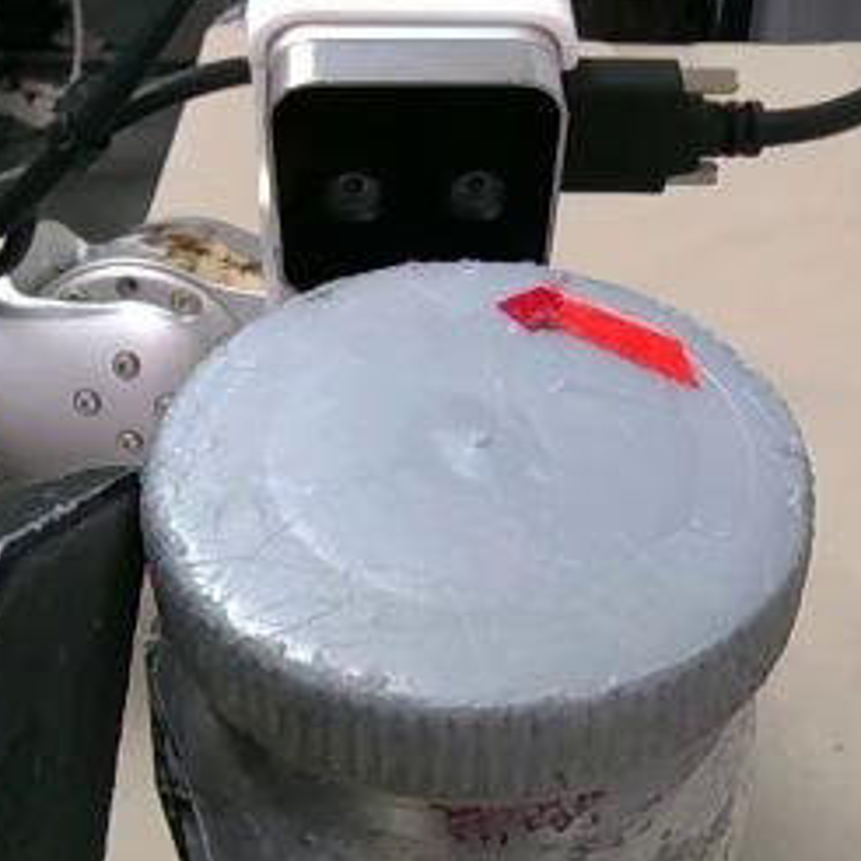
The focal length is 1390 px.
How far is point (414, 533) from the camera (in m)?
0.08
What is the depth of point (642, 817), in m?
0.09
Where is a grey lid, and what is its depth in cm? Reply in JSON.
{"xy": [474, 558], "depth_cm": 8.4}
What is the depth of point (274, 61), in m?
0.18
